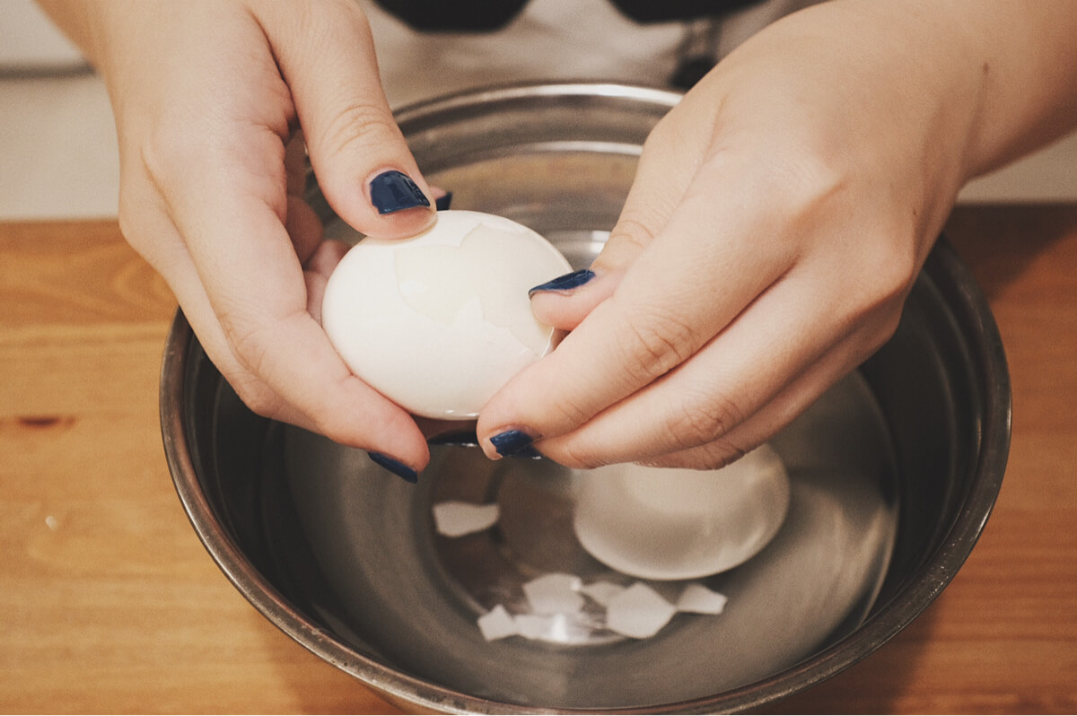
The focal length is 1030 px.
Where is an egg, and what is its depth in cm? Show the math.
Location: (442, 311)
Endpoints: (335, 348), (570, 266)
Size in pixels = sqrt((570 - 335)^2 + (348 - 266)^2) = 249 px
Real size ≈ 5.2 cm
Distance from the camera = focal length * real size / size in pixels = 1030 * 5.2 / 249 = 21.5 cm
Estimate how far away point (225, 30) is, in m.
0.22
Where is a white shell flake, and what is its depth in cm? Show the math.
Location: (463, 518)
Endpoints: (434, 519), (500, 515)
Size in pixels = sqrt((500 - 434)^2 + (519 - 515)^2) = 66 px
Real size ≈ 1.7 cm
Distance from the camera = focal length * real size / size in pixels = 1030 * 1.7 / 66 = 26.5 cm
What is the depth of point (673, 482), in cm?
27.3
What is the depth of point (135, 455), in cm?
28.6
